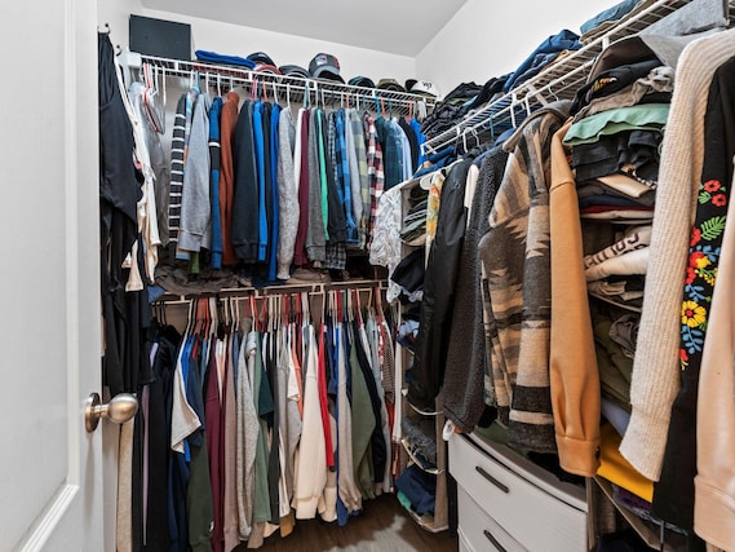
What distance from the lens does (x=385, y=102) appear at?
1.99 m

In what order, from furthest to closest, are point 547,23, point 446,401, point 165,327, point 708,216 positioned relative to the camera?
point 165,327, point 547,23, point 446,401, point 708,216

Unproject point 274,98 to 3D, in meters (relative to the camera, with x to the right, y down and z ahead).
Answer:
(-0.47, -0.90, 1.76)

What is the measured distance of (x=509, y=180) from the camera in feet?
2.54

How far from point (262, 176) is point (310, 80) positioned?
0.61m

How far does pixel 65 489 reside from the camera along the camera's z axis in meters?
0.49

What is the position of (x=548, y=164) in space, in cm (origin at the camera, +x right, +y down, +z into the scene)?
(38, -23, 72)

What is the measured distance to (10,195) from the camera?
0.37 metres

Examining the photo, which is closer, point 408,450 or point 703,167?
point 703,167

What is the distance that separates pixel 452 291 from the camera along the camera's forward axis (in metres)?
0.96

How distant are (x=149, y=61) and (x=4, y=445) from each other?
1758 millimetres

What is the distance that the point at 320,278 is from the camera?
1.88 metres

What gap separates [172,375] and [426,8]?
7.31 feet

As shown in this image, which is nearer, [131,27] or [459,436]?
[459,436]

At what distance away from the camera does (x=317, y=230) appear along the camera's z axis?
1.60m

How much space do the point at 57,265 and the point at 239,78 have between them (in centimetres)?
157

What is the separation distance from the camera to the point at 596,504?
0.68 m

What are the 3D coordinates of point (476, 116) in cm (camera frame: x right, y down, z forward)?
(40, -59, 127)

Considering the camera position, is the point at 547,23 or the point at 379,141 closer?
the point at 547,23

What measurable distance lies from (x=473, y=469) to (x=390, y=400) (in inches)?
29.6

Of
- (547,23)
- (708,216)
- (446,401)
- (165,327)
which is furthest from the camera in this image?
(165,327)

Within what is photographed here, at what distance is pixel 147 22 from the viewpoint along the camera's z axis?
1.57 metres

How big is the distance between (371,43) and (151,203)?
5.79 ft
